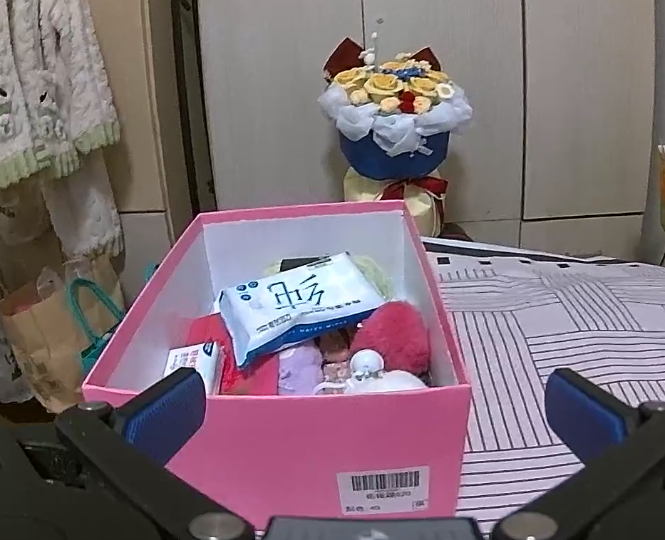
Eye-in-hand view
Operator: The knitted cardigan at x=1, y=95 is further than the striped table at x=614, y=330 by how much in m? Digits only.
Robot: 0.38
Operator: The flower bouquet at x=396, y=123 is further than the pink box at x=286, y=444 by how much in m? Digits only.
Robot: 0.58
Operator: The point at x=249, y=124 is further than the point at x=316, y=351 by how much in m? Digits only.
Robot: 0.72
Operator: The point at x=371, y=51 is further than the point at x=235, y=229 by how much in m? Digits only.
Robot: 0.40
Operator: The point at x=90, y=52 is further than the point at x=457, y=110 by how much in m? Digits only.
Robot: 0.18
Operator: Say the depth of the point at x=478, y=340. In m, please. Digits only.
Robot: 0.48
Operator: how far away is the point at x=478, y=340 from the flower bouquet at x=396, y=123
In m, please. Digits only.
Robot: 0.47
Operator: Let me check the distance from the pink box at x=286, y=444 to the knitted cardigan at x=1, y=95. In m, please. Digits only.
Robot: 0.95
